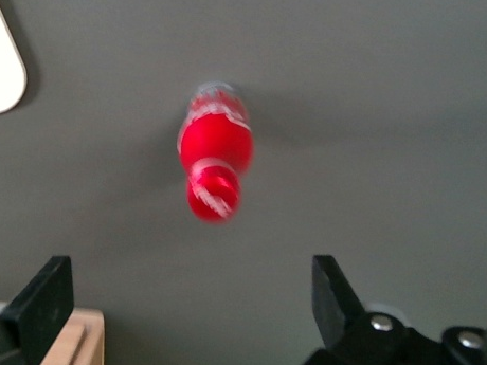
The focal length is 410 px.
(1) The bottle near column 214, row 138: lateral and vertical shift needed to align the TCP? Round it.
Solution: right 0.01 m, up 0.03 m
(2) What's the camera's distance to the bottle near column 214, row 138? Round it.
Solution: 0.25 m
